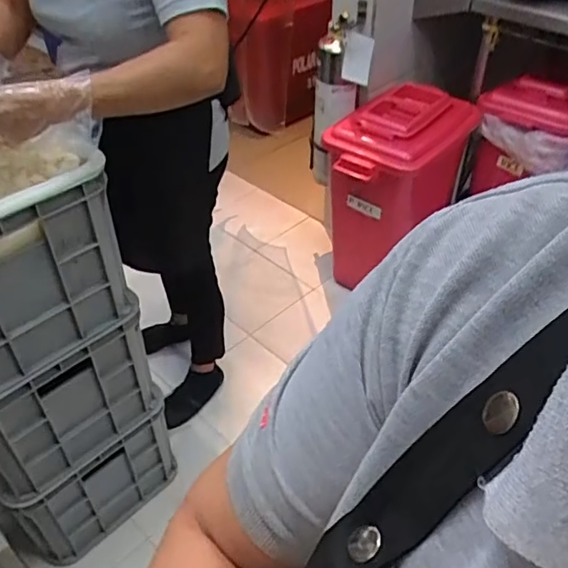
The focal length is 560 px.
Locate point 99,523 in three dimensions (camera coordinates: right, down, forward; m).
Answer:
(-0.434, 0.561, 1.308)

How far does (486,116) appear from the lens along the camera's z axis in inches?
65.81

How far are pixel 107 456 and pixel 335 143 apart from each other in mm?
1026

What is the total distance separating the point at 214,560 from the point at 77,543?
1160 mm

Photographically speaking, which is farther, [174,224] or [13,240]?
[174,224]

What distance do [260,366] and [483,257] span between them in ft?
5.11

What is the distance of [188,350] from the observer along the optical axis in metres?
1.80

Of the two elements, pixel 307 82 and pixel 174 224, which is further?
pixel 307 82

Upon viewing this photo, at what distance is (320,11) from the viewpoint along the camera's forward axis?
7.922ft

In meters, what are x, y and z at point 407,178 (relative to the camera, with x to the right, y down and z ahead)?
(0.347, -0.297, 1.569)

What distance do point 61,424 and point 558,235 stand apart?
1057 millimetres

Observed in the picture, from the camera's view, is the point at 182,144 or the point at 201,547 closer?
the point at 201,547

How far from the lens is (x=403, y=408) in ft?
0.70

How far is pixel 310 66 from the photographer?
9.010 ft

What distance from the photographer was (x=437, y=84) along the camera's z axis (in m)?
1.72

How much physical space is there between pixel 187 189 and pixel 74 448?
1.860ft

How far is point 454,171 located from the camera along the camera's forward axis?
5.550ft

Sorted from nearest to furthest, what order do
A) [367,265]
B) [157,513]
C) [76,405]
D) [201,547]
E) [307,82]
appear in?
[201,547], [76,405], [157,513], [367,265], [307,82]

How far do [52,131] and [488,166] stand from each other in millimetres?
1339

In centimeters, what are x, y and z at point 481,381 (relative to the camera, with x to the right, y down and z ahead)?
(7.0, 3.4, 19.7)

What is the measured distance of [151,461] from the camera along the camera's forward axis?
1339mm

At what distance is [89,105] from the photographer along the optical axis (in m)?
0.77

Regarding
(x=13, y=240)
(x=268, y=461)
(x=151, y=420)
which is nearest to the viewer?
(x=268, y=461)
